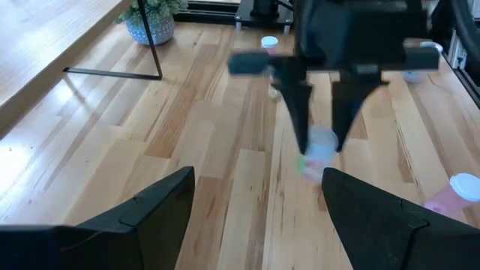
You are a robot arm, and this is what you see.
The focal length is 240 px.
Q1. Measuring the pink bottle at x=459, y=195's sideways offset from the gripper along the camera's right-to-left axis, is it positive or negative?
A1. negative

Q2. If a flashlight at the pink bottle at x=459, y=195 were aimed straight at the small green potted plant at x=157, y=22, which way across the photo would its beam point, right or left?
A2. left

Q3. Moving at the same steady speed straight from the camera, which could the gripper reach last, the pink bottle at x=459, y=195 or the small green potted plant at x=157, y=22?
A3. the small green potted plant

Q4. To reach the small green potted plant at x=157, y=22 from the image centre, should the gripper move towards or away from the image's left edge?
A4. towards

